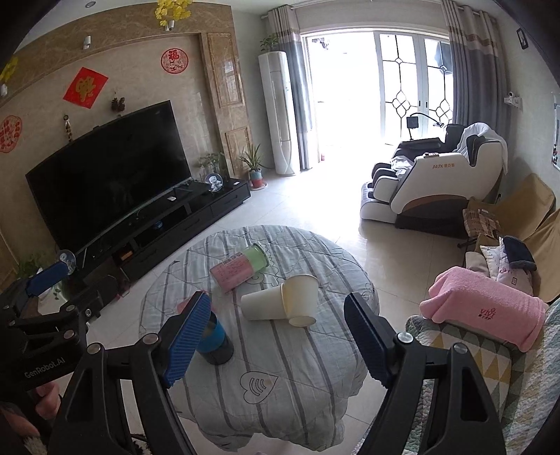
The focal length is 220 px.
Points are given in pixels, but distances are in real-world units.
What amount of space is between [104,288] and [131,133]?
184.2 cm

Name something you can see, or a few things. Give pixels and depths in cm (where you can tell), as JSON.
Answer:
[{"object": "pink label", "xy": [240, 268], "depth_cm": 47.6}, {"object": "striped grey cloth", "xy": [315, 378], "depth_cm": 30.8}, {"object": "blue tin", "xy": [214, 341], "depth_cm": 30.3}, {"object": "pink towel", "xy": [483, 308]}]

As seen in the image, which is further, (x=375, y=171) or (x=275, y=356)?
(x=375, y=171)

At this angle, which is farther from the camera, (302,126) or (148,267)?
(302,126)

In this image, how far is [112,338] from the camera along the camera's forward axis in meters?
1.107

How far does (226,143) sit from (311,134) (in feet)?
4.049

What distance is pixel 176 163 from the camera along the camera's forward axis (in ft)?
5.769

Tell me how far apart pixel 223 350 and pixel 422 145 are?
7.076 ft

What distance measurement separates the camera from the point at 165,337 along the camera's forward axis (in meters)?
0.078

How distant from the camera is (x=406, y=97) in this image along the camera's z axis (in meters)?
1.755

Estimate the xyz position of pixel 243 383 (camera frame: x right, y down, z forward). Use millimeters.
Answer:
(-57, 249, 314)

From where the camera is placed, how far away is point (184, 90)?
1634mm

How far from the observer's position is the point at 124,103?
120.8 cm

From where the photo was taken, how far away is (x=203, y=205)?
193.7 centimetres

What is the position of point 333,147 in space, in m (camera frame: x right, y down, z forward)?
(0.909, -1.482, 3.161)

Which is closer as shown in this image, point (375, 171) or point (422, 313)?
point (422, 313)

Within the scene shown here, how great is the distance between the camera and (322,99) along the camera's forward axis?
2767 mm

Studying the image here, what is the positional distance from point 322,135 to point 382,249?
228.0cm
